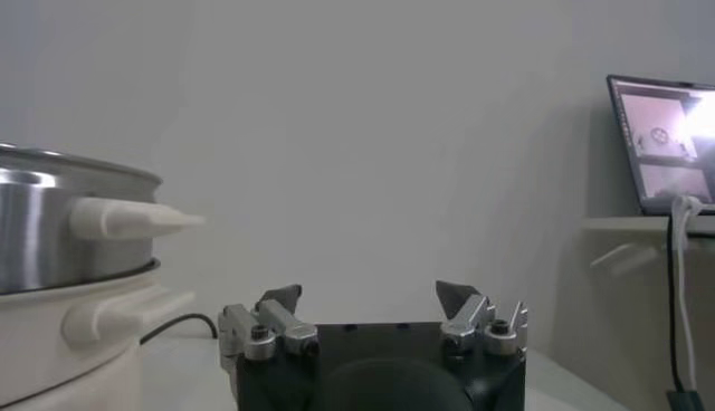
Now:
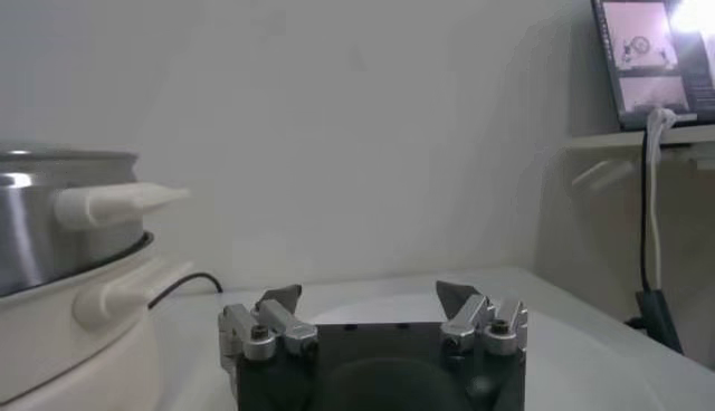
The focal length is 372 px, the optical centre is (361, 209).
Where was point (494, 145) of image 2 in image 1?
[511, 218]
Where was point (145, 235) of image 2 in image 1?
[152, 260]
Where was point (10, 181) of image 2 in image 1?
[35, 180]
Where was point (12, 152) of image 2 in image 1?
[46, 152]
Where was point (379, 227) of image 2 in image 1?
[388, 288]
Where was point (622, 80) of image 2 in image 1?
[643, 167]
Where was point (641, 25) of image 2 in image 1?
[659, 117]
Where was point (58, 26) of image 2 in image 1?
[114, 65]
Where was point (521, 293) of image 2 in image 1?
[535, 376]
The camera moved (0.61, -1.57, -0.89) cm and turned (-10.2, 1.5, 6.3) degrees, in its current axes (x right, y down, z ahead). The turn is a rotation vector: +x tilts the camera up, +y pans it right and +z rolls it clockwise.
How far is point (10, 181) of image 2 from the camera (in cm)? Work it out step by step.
Match in image 1: (35, 180)
Lens distortion: small
Corrected for the turn = (35, 180) rotated by (10.2, -1.5, -6.3) degrees = (5, 149)
Disparity in y = 149 − 181 = -32 px
Pixels from centre = 149 − 209 = -60 px
Depth = (focal length × move down − pixels from centre × move ahead) ÷ disparity = (372 × (-1.57) − (-60) × (-0.89)) ÷ (-32) = (-584.04 − 53.4) ÷ (-32) = -637.44 ÷ (-32) = 19.9 cm
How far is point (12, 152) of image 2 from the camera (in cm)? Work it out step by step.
Match in image 1: (46, 152)
Lens distortion: small
Corrected for the turn = (46, 152) rotated by (10.2, -1.5, -6.3) degrees = (8, 118)
Disparity in y = 118 − 152 = -34 px
Pixels from centre = 118 − 209 = -91 px
Depth = (focal length × move down − pixels from centre × move ahead) ÷ disparity = (372 × (-1.57) − (-91) × (-0.89)) ÷ (-34) = (-584.04 − 80.99) ÷ (-34) = -665.03 ÷ (-34) = 19.6 cm
